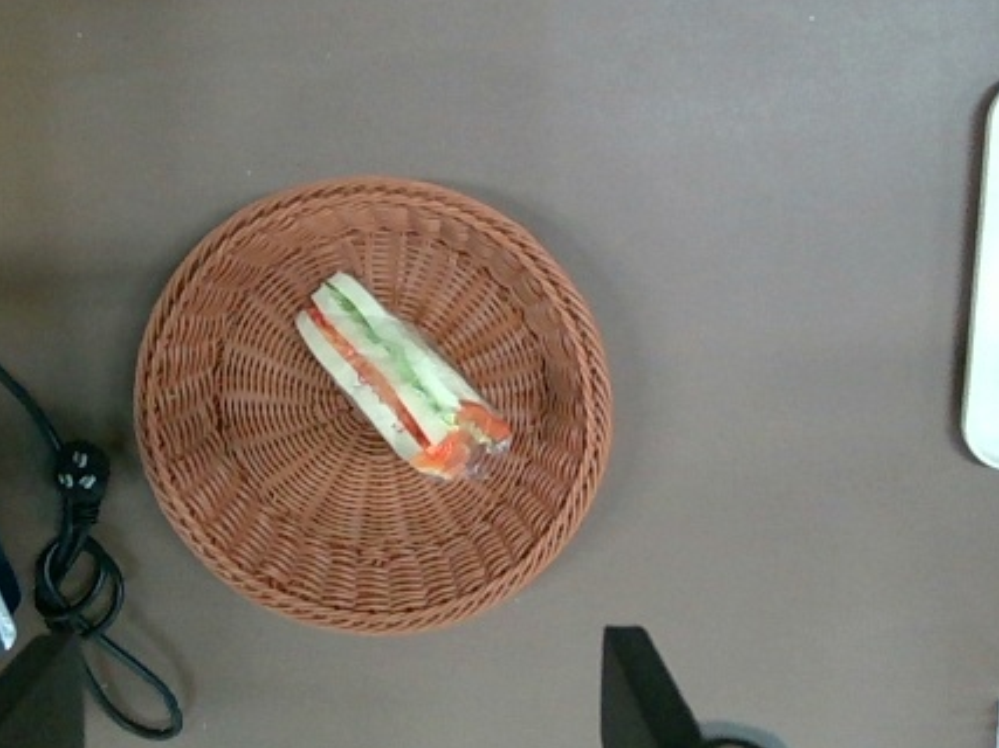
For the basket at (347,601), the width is 28.9 cm.
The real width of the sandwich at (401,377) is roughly 5.2 cm.
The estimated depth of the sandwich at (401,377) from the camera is 50.2 cm.
